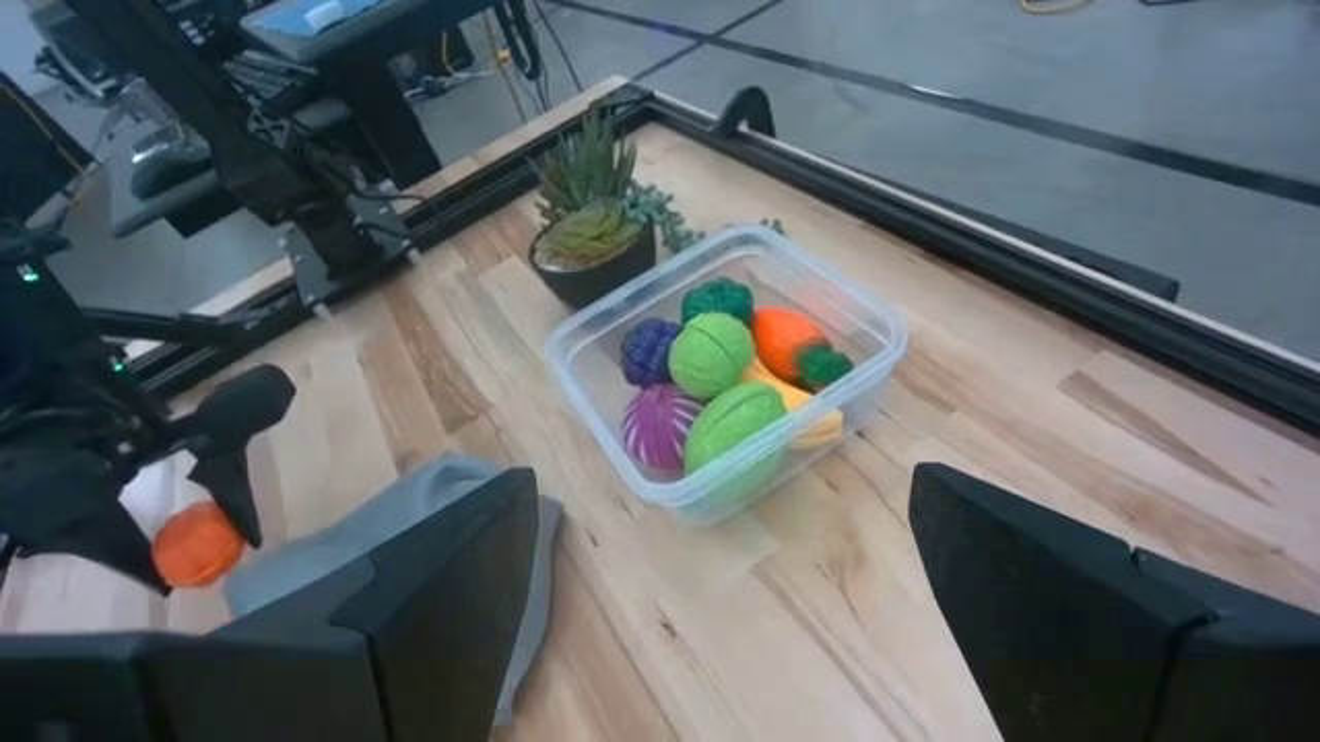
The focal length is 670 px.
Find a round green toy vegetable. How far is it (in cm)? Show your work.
Pixel: (722, 295)
Endpoints: (683, 300), (751, 302)
Apparent span = √((751 - 683)² + (302 - 300)²) = 68 px
Real span ≈ 4.4 cm
Distance = focal length · real span / apparent span = 670 · 4.4 / 68 = 43.4 cm
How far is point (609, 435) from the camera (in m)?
0.361
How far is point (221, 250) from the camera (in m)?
3.112
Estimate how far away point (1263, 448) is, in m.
0.317
